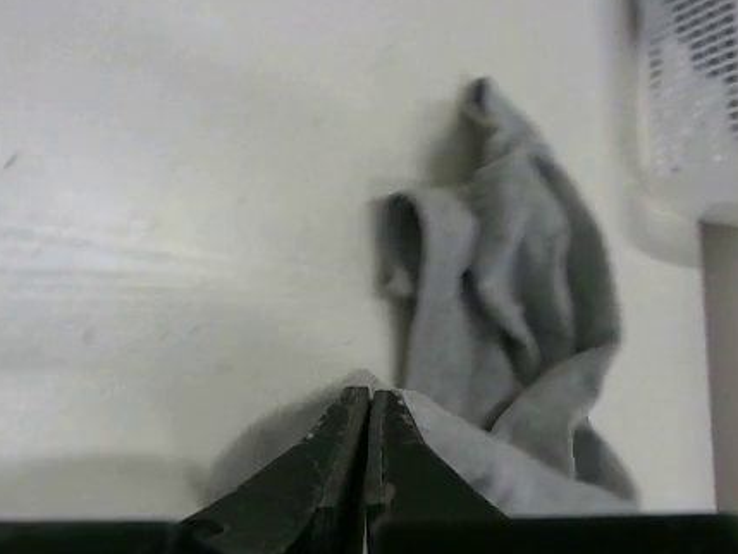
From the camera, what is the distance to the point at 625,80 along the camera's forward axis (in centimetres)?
62.7

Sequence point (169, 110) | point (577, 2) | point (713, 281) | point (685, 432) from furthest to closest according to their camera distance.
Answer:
point (713, 281)
point (685, 432)
point (577, 2)
point (169, 110)

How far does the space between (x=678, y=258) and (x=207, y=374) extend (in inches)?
22.32

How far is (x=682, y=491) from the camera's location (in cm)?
64.1

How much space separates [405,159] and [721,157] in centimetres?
35.3

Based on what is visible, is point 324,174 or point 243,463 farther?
point 324,174

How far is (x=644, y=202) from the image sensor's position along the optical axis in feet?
2.08

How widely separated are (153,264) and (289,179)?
83 mm

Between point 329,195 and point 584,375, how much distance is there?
0.593 ft

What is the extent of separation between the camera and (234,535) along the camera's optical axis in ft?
0.23

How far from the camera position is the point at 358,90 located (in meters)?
0.36

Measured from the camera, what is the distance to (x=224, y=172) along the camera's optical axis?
0.30m

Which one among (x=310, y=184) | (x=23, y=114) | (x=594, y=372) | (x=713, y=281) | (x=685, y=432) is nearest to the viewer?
(x=23, y=114)

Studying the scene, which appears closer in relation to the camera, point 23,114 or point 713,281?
point 23,114

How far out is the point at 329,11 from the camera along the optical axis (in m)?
0.35

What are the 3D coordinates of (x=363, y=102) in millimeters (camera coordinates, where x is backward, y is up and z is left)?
(-365, 92, 2)

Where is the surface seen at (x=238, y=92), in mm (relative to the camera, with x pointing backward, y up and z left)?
(-307, 82, 58)

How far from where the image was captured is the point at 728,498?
0.74 m

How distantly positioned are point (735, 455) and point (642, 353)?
0.26m

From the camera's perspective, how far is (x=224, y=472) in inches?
10.93

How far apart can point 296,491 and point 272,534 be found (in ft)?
0.05

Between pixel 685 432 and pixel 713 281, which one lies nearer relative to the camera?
pixel 685 432

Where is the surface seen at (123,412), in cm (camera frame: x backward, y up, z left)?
(-25.1, -5.1, 9.2)
